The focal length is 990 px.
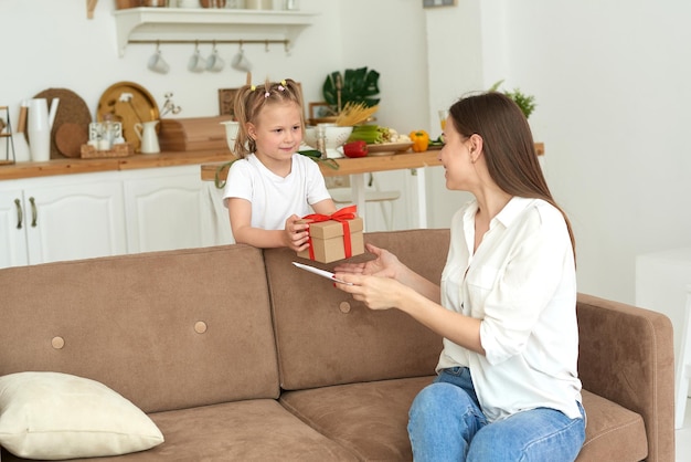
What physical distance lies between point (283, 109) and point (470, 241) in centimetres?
78

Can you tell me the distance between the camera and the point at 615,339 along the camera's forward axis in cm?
233

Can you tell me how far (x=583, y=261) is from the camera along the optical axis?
4801 millimetres

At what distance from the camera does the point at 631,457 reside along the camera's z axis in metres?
2.22

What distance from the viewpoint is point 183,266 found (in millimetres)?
2486

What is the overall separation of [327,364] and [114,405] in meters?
0.66

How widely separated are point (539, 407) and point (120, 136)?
349 cm

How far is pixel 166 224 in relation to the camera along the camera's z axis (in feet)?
16.2

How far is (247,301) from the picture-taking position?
2.53 metres

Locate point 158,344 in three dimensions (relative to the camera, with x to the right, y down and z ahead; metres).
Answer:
(-0.46, 0.28, 2.42)

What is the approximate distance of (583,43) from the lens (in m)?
4.67

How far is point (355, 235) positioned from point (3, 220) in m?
2.56

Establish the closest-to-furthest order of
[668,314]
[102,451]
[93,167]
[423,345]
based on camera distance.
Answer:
[102,451], [423,345], [668,314], [93,167]

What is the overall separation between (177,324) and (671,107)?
9.01 feet

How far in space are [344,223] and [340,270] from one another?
0.17m

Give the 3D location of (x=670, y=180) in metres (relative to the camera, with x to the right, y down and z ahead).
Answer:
(1.44, -0.22, 4.36)

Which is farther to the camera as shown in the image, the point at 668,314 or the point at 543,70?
the point at 543,70

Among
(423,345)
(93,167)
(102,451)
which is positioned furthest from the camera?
(93,167)

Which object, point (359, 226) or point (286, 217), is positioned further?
point (286, 217)

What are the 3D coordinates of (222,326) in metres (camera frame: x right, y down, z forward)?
(-0.31, 0.24, 2.49)

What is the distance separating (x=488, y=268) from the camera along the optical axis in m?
2.12

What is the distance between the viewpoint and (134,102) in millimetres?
5320

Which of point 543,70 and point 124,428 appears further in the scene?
point 543,70
